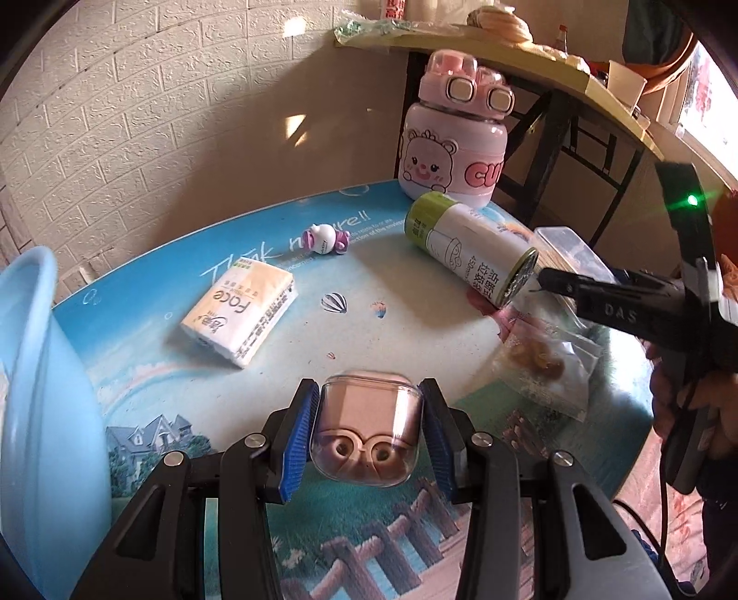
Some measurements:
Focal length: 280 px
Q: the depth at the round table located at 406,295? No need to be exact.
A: Approximately 19 cm.
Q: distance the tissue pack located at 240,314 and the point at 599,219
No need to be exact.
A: My estimate is 140 cm.
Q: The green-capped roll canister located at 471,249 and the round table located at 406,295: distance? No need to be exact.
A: Best guess: 5 cm.
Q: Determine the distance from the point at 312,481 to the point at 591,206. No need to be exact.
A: It comes to 141 cm.
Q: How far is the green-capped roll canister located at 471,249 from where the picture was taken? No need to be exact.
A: 17 cm from the camera.
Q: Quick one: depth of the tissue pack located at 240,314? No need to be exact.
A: 14 cm.
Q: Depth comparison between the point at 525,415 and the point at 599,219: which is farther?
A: The point at 599,219, I'd say.
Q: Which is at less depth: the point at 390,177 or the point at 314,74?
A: The point at 314,74, it seems.
